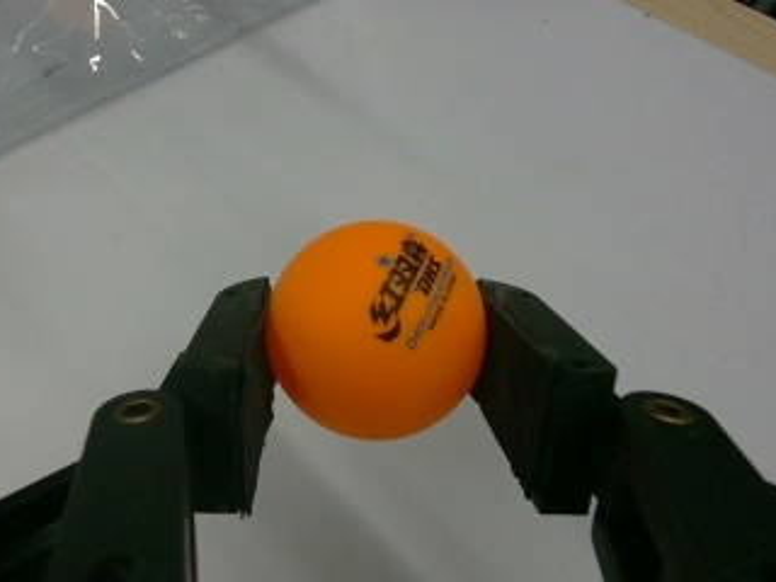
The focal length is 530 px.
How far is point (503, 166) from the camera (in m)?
0.23
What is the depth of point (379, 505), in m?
0.16
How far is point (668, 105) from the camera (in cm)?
25.2
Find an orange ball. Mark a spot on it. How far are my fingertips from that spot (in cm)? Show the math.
Where the fingertips would meet: pixel (370, 321), depth ≈ 11.2 cm
Orange ball: pixel (374, 321), depth ≈ 7.9 cm
Ahead = object depth − fingertip depth = 7.9 − 11.2 = -3.3 cm
Right of the fingertips ≈ -0.2 cm
Down from the fingertips ≈ -0.2 cm
Total distance = √(ahead² + right² + down²) = √((-3.3)² + (-0.2)² + (-0.2)²) = 3.3 cm
